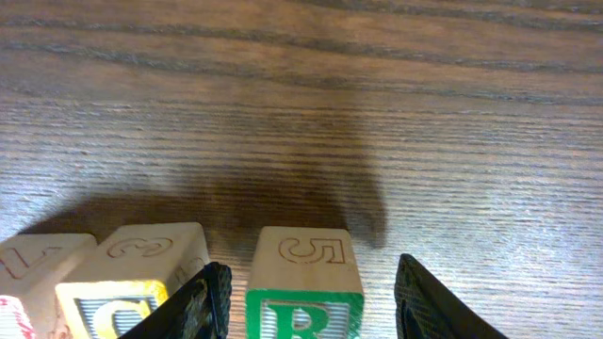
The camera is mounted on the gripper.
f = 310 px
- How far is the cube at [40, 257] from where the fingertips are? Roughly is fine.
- approx. 8 cm
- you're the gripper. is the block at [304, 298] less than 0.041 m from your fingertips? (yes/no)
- yes
